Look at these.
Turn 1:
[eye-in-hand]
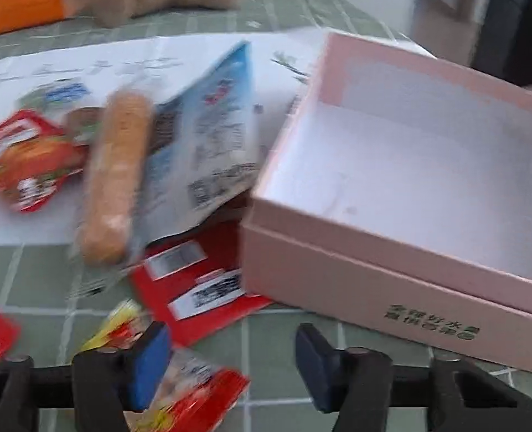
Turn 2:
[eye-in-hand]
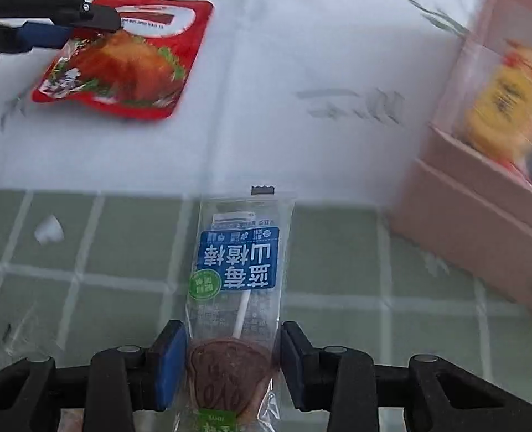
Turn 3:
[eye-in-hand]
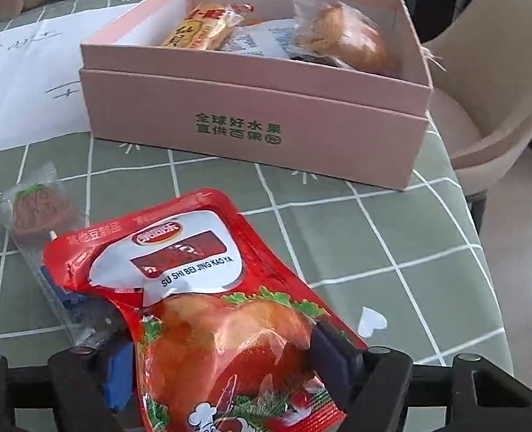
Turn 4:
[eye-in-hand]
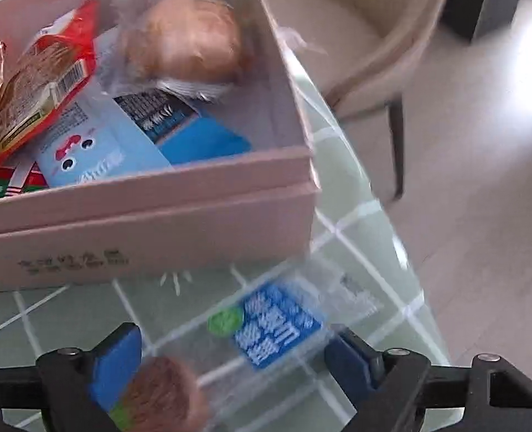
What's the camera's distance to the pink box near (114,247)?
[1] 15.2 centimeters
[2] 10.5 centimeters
[1]
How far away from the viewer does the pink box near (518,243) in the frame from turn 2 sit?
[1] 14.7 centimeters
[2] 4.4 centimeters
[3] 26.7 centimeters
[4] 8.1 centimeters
[1]
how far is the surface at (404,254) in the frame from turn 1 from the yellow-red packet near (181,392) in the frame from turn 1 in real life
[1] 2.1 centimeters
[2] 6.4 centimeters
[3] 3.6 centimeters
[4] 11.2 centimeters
[4]
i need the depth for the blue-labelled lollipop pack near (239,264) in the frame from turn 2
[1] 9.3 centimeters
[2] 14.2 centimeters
[2]
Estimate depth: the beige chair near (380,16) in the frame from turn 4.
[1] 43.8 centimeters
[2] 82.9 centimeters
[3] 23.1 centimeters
[2]
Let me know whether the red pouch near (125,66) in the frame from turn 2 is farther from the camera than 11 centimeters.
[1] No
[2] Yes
[2]
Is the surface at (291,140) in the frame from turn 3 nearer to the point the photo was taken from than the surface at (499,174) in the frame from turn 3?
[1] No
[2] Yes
[2]
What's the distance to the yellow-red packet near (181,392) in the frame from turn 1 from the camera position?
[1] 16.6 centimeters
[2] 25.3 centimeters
[1]
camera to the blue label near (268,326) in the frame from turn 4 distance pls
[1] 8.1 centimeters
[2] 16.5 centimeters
[2]
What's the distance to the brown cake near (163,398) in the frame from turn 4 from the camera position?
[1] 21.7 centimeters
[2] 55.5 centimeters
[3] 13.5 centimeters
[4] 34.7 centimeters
[3]
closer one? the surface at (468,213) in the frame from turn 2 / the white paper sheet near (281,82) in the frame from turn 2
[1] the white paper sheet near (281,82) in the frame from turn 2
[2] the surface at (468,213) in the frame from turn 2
[2]
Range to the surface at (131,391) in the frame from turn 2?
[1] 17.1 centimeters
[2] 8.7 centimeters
[2]
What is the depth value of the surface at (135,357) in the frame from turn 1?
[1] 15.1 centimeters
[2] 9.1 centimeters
[2]
